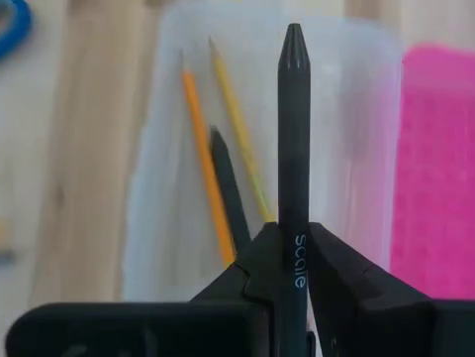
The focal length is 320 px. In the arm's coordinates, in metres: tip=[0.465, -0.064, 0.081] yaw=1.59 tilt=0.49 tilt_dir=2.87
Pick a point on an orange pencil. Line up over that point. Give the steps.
Orange pencil: at (217, 208)
Spot straight below the gripper: (254, 227)
Error right in the image ≈ -0.023 m
Error up in the image ≈ 0.011 m
Image right, in the arm's axes = (cos(yaw), sin(yaw)) = (cos(1.59), sin(1.59)) = (-0.019, 1.000)
Image up, in the arm's axes = (-sin(yaw), cos(yaw)) = (-1.000, -0.019)
Move = error right × image right + error up × image up = -0.023 × (-0.019, 1.000) + 0.011 × (-1.000, -0.019) = (-0.011, -0.023) m
Target = tip + move = (0.465, -0.064) + (-0.011, -0.023) = (0.454, -0.087) m
Distance to move = √((-0.011)² + (-0.023)²) = 0.025 m
Already lined up (within 0.02 m)? 0.025 ≥ 0.02, so no
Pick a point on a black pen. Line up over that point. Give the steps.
Black pen: at (294, 67)
Spot straight below the gripper: (254, 227)
Error right in the image ≈ -0.006 m, after correcting for the viewing angle (in raw pixels, the point is right of the landing spot)
Error up in the image ≈ 0.045 m
Image right, in the arm's axes = (cos(yaw), sin(yaw)) = (cos(1.59), sin(1.59)) = (-0.019, 1.000)
Image up, in the arm's axes = (-sin(yaw), cos(yaw)) = (-1.000, -0.019)
Move = error right × image right + error up × image up = -0.006 × (-0.019, 1.000) + 0.045 × (-1.000, -0.019) = (-0.045, -0.007) m
Target = tip + move = (0.465, -0.064) + (-0.045, -0.007) = (0.420, -0.071) m
Distance to move = √((-0.045)² + (-0.007)²) = 0.046 m
Already lined up (within 0.02 m)? 0.046 ≥ 0.02, so no
